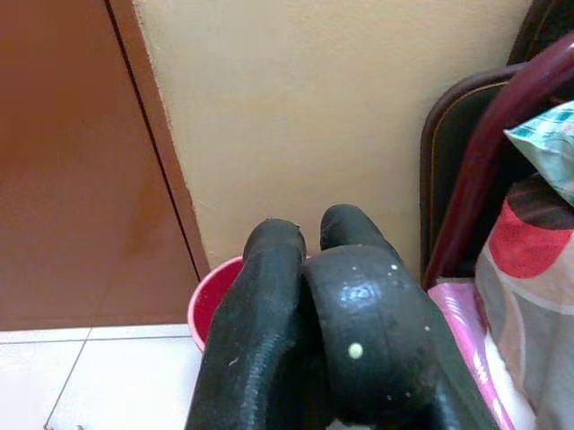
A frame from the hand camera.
> Can you tell how far the surface at (154,313) is from the camera?
33.9 inches
> How far off is the surface at (528,134) from the surface at (57,382)?
39.3 inches
> As seen in the photo, which lies farther from the camera: the surface at (370,388) or the surface at (528,134)?
the surface at (528,134)
> I'd like the distance from the camera to the surface at (57,382).
31.6 inches
